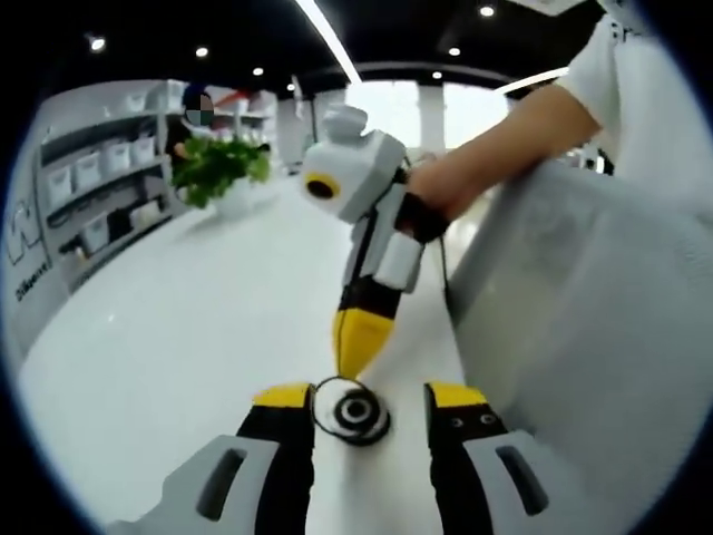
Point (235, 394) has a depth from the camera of 17 cm.
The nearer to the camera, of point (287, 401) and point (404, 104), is point (287, 401).
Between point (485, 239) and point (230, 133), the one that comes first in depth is point (485, 239).
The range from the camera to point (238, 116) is 250 cm.
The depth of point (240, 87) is 273 cm.
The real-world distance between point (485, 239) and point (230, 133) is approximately 379 cm.
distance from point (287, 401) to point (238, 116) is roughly 379 cm
